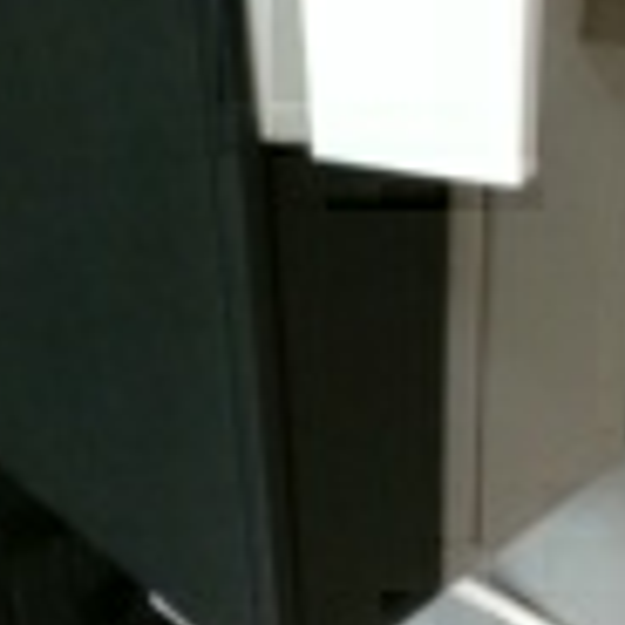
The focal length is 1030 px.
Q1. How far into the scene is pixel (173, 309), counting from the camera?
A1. About 17.1 centimetres

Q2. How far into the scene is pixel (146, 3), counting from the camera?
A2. About 14.8 centimetres

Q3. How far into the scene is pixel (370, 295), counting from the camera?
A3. About 17.2 centimetres

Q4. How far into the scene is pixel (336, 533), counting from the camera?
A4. About 18.4 centimetres

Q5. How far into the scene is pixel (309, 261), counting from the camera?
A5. About 16.0 centimetres

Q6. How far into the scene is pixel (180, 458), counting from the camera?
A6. About 18.6 centimetres

